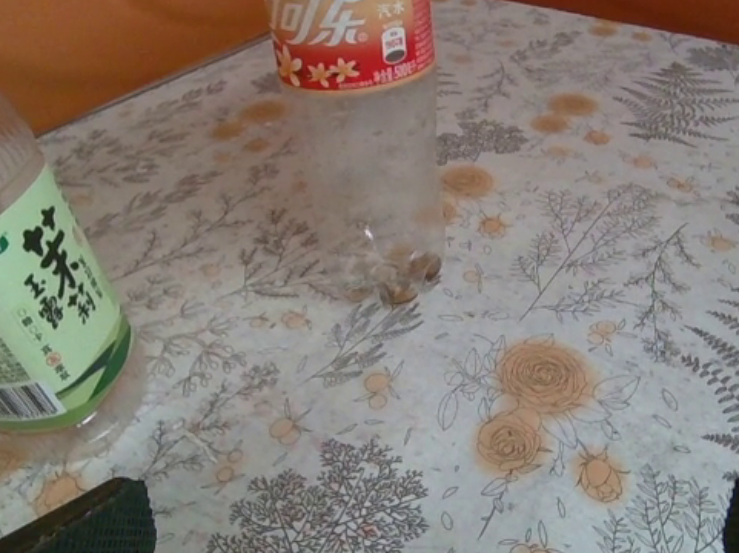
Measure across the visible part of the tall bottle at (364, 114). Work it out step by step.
Physical size ≈ 6.3 cm
Endpoints: (292, 122), (434, 108)
Size in the image = √((434 − 292)² + (122 − 108)²) = 143 px
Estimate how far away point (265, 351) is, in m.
0.298
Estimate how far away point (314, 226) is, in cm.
37.3
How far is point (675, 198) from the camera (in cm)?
38.5
